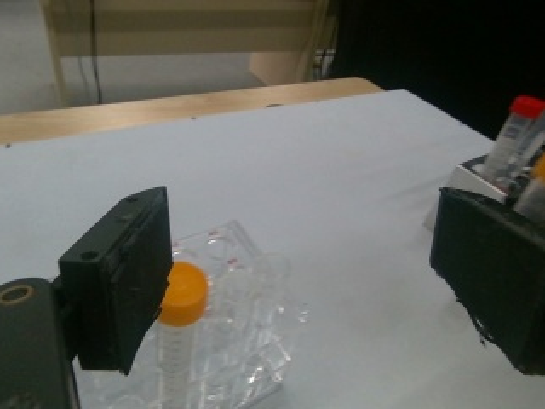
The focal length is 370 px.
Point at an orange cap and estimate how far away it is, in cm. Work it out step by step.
Pixel: (184, 299)
Opposite edges: (178, 326), (193, 266)
Span in pixels = sqrt((193 - 178)**2 + (326 - 266)**2) = 62 px
Real span ~ 2.1 cm
Distance = focal length * real span / span in pixels = 370 * 2.1 / 62 = 12.5 cm
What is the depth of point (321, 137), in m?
0.478
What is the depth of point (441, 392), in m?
0.241
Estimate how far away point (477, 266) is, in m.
0.084
